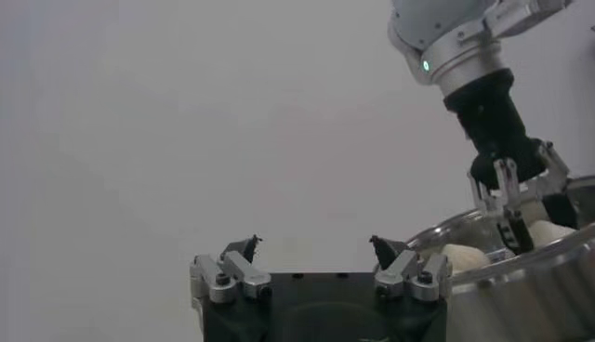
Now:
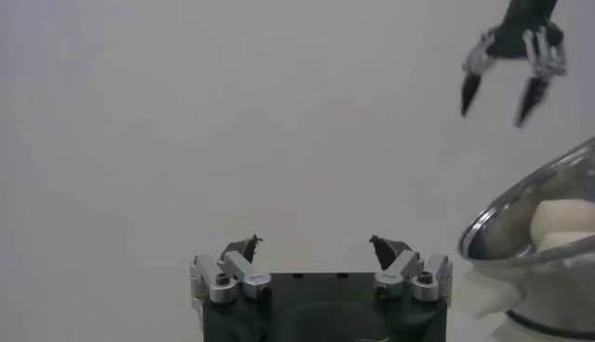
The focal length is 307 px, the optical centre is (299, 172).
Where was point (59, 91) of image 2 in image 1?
[21, 36]
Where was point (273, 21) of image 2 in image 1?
[260, 30]
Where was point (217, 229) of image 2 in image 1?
[158, 212]
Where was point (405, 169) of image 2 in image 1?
[349, 194]
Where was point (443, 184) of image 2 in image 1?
[378, 215]
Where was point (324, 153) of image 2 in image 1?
[279, 164]
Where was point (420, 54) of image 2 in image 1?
[383, 96]
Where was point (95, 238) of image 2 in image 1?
[23, 196]
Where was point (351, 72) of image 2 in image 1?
[320, 96]
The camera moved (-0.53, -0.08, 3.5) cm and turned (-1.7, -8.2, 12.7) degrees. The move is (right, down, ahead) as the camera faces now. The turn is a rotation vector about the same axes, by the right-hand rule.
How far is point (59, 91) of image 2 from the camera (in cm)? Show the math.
Match in image 1: (21, 36)
Lens distortion: small
Without the rotation = (21, 36) rotated by (1.7, 8.2, -12.7) degrees = (69, 95)
Shift in x = 69 - 59 = 10 px
Pixels from centre = 69 - 299 = -230 px
Depth = (focal length * move right - pixels from centre * move ahead) / shift = (307 * (-0.53) - (-230) * 3.5) / 10 = (-162.71 - (-805)) / 10 = 642.29 / 10 = 64.2 cm
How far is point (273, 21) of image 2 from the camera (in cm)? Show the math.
Match in image 1: (260, 30)
Lens distortion: small
Without the rotation = (260, 30) rotated by (1.7, 8.2, -12.7) degrees = (272, 28)
Shift in y = 28 - 21 = 7 px, too small to triangulate
Estimated depth ≈ 65.2 cm
